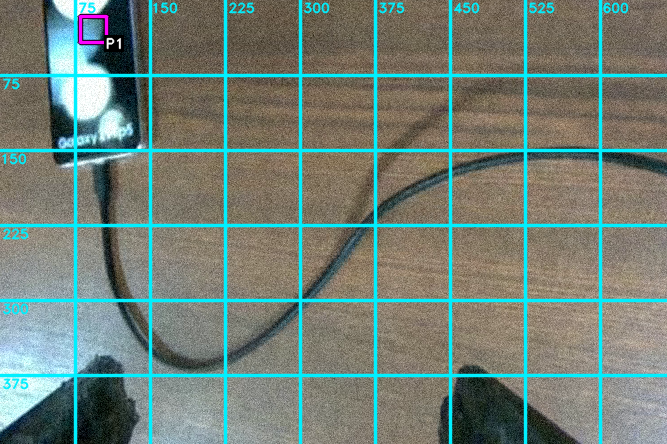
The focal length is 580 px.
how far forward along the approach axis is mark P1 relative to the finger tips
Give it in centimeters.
Approx. 29.6 cm.
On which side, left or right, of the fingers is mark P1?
Left.
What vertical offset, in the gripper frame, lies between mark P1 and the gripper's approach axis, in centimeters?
Up by 0.6 cm.
